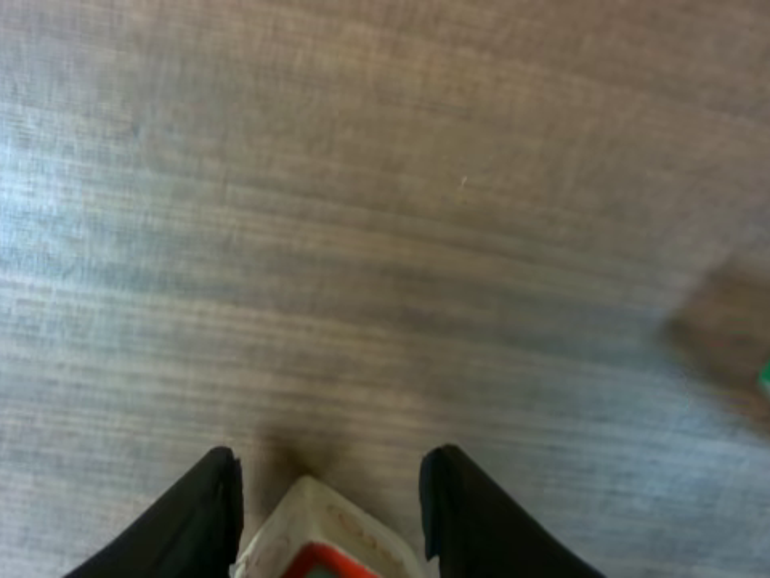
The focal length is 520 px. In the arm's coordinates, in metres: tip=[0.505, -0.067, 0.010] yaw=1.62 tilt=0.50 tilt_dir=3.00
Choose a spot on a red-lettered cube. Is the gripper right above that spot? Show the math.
Red-lettered cube: pixel (326, 553)
Where the gripper would land: (325, 443)
Error right in the image ≈ -0.002 m
Error up in the image ≈ -0.012 m
Image right, in the arm's axes = (cos(yaw), sin(yaw)) = (cos(1.62), sin(1.62)) = (-0.049, 0.999)
Image up, in the arm's axes = (-sin(yaw), cos(yaw)) = (-0.999, -0.049)
Move = error right * image right + error up * image up = -0.002 * (-0.049, 0.999) + (-0.012) * (-0.999, -0.049) = (0.012, -0.001) m
Target = tip + move = (0.505, -0.067) + (0.012, -0.001) = (0.517, -0.068) m
Distance to move = sqrt(0.012^2 + (-0.001)^2) = 0.012 m
Lined up (within 0.02 m)? 0.012 < 0.02, so yes
